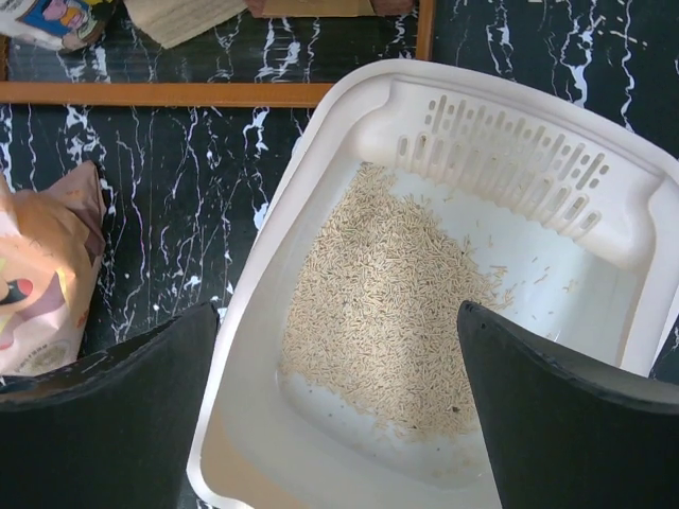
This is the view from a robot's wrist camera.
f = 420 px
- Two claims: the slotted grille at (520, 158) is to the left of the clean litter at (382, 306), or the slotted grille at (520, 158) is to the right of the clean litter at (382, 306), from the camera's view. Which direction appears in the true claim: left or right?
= right
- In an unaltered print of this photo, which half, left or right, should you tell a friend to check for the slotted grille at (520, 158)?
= right
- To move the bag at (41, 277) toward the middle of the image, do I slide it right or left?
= right
